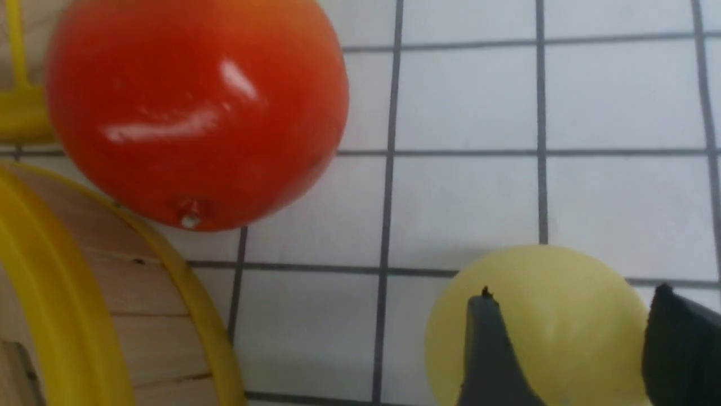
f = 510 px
Between the bun seen at (541,281) and the surface at (645,265), the one that comes first in depth is the bun seen at (541,281).
The depth of the surface at (258,126) is 12 centimeters.
The z-distance from the camera to the surface at (697,324) is 9 centimeters.
The distance between the lens and the surface at (655,22) is 17 centimeters.
In camera coordinates, the surface at (236,151) has a depth of 12 centimeters.
Checking the surface at (551,211) against the surface at (156,349), the one with less depth is the surface at (156,349).
